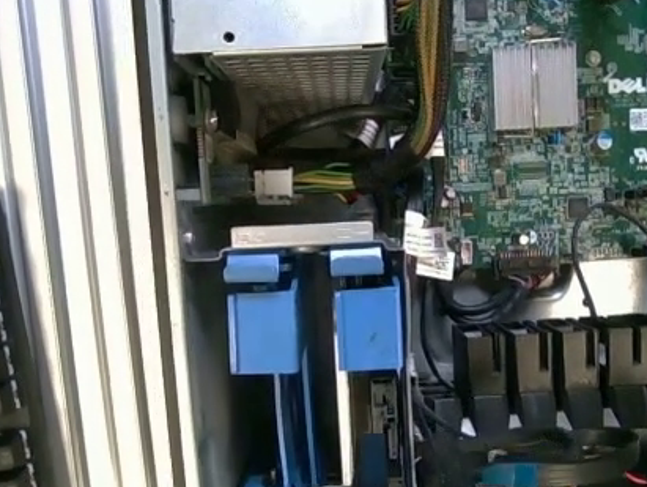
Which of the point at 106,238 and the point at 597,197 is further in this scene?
the point at 106,238

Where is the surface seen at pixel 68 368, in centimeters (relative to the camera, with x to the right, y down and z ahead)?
(-14.9, 7.3, 36.9)

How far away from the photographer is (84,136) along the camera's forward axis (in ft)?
1.173

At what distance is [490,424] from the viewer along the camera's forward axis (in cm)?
25.6

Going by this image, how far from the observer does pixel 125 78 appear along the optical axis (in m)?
0.355

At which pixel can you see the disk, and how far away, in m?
(370, 366), 0.198 m

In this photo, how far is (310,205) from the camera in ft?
0.904

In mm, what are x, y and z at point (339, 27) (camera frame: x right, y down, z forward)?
(5, -63, 182)

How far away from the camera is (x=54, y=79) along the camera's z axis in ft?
1.167

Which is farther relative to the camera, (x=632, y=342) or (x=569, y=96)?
(x=569, y=96)

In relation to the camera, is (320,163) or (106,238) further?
(106,238)

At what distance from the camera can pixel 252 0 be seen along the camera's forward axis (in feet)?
0.597

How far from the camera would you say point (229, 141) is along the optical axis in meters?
0.226

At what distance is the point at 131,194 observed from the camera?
0.359 m

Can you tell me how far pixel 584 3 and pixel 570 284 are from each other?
151 millimetres

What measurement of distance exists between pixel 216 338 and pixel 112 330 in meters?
0.169

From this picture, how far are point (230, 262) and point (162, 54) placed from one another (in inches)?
2.49

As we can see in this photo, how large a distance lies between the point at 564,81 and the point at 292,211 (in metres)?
0.160
